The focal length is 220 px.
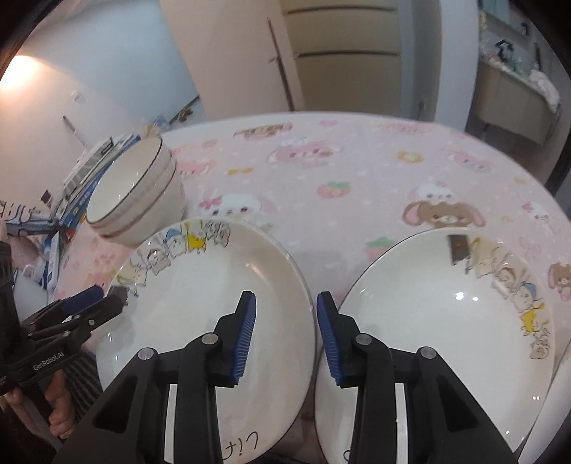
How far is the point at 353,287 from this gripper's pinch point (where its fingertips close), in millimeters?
41

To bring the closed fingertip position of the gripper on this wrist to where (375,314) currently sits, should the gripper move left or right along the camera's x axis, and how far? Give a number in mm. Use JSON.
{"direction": "right", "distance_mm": 55}

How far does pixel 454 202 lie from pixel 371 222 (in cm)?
10.2

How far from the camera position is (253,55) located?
1.098m

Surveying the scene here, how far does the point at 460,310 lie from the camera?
11.8 cm

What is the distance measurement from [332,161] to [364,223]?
0.316 ft

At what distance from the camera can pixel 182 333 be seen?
0.519ft

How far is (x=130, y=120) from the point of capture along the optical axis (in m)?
1.830

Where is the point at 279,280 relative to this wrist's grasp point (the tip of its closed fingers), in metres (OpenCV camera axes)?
(-0.005, -0.009, 0.023)

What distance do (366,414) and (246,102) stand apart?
1841 millimetres

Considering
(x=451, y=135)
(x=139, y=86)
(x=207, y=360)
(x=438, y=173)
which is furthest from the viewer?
(x=139, y=86)

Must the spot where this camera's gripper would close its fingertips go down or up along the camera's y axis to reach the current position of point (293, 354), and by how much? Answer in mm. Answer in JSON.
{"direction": "down", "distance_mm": 34}

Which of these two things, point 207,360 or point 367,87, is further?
point 367,87

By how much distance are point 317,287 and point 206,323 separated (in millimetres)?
92

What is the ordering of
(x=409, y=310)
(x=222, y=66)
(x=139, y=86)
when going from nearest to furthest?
(x=409, y=310) < (x=222, y=66) < (x=139, y=86)

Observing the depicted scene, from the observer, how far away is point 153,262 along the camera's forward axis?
0.188m

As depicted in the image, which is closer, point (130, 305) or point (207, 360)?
point (207, 360)

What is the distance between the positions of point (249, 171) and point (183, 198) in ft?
0.290

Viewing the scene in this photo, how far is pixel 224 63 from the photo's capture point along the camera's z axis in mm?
1167

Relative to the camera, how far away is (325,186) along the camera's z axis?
0.219 metres

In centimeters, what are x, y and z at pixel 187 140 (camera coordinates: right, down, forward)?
(-19.2, -19.6, 36.7)

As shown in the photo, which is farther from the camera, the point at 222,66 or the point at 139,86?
the point at 139,86

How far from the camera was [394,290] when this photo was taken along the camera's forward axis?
0.128m

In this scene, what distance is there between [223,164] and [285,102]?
4.764 ft

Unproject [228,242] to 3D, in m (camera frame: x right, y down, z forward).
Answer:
(-0.047, 0.002, 0.180)

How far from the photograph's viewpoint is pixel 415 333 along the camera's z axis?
0.389 feet

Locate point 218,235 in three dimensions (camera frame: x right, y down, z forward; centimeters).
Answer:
(-5.7, -0.4, 18.2)
